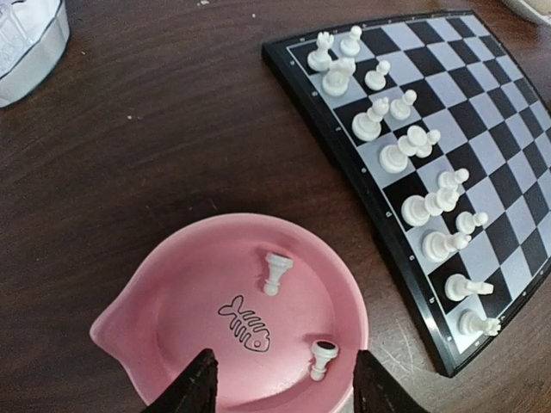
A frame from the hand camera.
Could you tell me how far to the left or right the board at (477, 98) is from the fingers in mm? Tell me briefly. Around 171 mm to the right.
fingers to the pink bowl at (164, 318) how far
Measure in mm. Tell me briefly. The fingertips are 94 mm from the pink bowl.
Report the distance the board lies ahead of the fingertips along the gripper's heading. Measure in mm. Tell me briefly. About 168 mm along the axis.
Which way, up or down in its own camera frame, should the end effector shift to point directly at the board? Tell me briefly. Camera frame says up.
